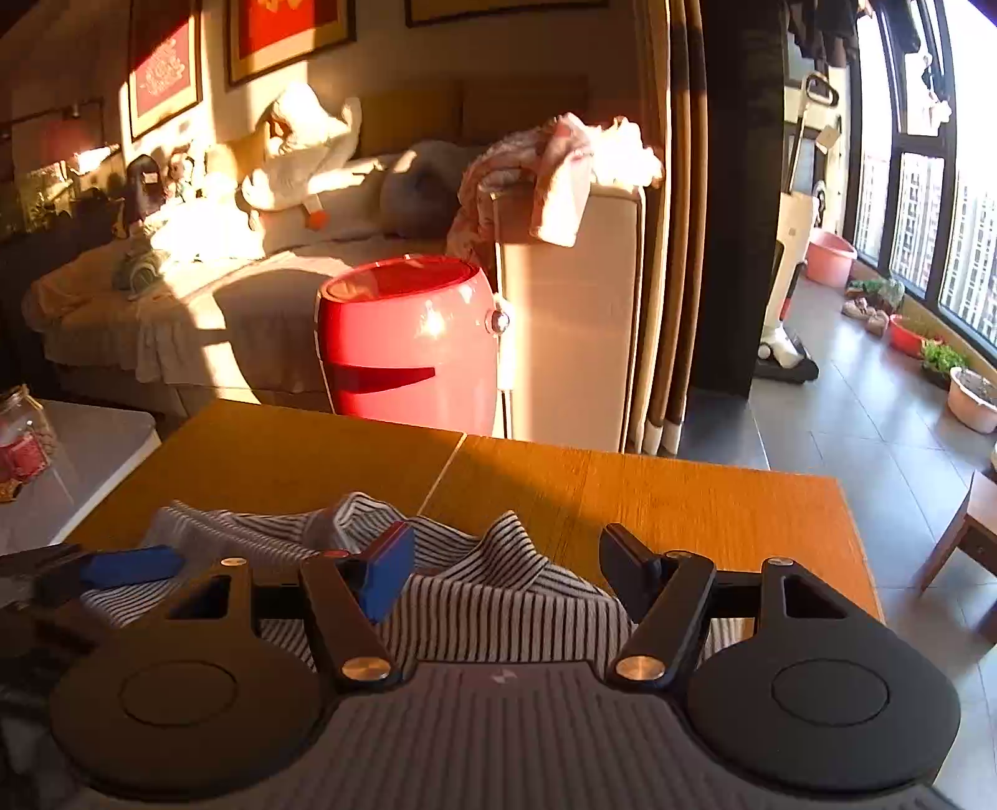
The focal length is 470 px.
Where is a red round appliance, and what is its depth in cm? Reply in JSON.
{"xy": [412, 349], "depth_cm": 55.2}
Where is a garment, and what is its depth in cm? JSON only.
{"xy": [499, 592], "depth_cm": 17.0}
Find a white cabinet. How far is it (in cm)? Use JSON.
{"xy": [574, 312], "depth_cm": 75.6}
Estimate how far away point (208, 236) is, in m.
1.568
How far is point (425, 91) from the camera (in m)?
1.260
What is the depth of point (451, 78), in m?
1.255
